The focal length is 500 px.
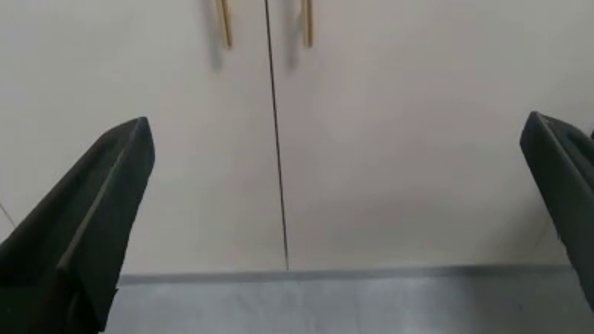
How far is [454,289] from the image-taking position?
950 millimetres

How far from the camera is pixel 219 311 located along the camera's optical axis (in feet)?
3.053

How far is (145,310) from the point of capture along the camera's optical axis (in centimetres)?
93.5

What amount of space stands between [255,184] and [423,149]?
23.1cm

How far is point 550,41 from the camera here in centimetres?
53.7

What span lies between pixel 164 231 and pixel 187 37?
0.346m

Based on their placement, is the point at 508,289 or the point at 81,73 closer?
the point at 81,73

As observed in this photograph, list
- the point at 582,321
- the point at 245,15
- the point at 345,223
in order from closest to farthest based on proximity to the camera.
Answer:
the point at 245,15 → the point at 345,223 → the point at 582,321

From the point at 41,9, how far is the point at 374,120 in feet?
1.254

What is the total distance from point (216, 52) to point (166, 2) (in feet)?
0.239

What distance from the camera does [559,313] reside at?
2.989 ft

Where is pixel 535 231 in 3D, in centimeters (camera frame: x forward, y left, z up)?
(79.6, -38.6, -10.4)

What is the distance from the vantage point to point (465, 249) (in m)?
0.826

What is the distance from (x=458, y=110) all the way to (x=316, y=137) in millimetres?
178

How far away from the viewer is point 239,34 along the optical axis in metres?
0.516

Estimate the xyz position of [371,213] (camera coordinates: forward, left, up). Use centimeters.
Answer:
(74.8, -11.2, -6.9)

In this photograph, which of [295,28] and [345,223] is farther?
[345,223]

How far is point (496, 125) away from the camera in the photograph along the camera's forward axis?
0.625 meters

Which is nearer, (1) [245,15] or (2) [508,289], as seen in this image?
(1) [245,15]

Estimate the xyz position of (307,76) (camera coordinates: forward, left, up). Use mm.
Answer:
(559, -12, 103)

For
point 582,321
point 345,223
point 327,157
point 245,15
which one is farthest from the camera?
point 582,321

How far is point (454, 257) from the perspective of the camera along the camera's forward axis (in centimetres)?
84.3

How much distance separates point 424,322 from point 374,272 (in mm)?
130
